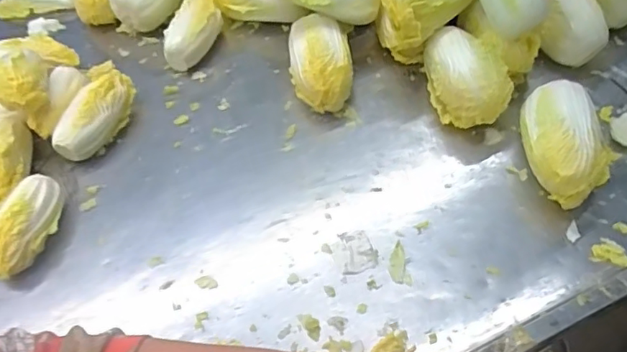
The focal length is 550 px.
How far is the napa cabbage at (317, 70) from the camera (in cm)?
68.6
